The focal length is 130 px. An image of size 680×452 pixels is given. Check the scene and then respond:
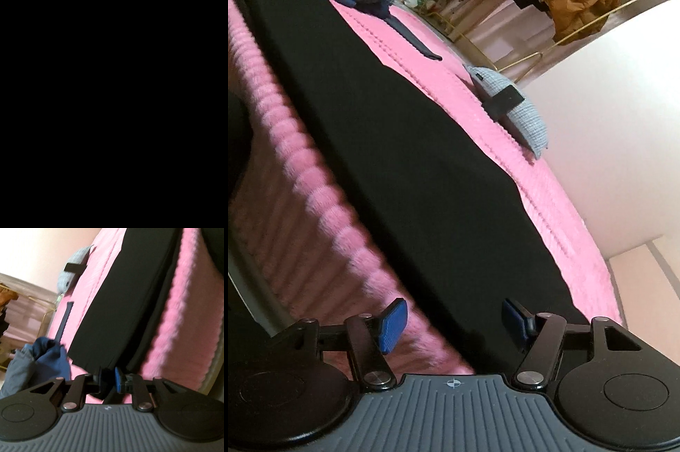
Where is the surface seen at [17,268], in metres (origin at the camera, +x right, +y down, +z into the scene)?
(-1.228, -0.944, 1.132)

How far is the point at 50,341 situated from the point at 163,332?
51.9 cm

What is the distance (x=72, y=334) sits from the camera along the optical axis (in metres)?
0.504

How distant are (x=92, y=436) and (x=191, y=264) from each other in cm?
22.4

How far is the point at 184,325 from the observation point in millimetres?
160

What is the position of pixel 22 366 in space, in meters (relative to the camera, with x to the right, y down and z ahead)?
(-0.326, 0.094, 0.381)

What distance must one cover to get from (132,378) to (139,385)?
0.015 metres

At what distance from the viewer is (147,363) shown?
0.558 feet

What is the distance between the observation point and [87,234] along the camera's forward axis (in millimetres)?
1092

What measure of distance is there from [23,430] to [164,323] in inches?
7.10

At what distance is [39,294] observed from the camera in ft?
5.613

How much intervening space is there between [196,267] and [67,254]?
1.539 m

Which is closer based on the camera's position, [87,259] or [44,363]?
[44,363]

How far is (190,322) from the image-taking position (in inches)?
6.47

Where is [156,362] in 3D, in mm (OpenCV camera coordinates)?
(58, 30, 162)

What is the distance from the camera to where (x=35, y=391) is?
0.239 feet

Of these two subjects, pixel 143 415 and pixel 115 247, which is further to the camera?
pixel 115 247

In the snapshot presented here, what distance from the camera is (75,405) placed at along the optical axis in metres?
0.062

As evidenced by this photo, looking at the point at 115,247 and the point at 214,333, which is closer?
the point at 214,333

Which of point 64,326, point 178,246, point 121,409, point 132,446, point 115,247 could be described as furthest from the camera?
point 64,326

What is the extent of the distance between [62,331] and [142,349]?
589 mm

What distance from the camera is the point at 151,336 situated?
171 mm

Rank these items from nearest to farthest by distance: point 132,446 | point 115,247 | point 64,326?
1. point 132,446
2. point 115,247
3. point 64,326
